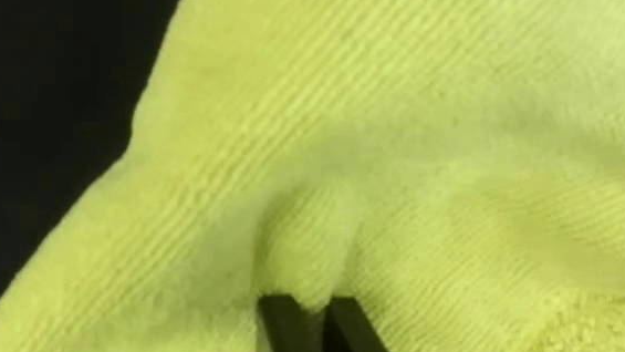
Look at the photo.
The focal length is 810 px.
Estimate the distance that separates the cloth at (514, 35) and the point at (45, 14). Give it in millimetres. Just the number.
91
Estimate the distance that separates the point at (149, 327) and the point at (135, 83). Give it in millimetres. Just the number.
53
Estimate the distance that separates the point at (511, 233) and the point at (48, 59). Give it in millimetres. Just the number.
101
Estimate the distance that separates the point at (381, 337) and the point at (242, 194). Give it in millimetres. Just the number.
48
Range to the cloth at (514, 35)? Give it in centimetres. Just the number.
14.4
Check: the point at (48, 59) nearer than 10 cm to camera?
No.
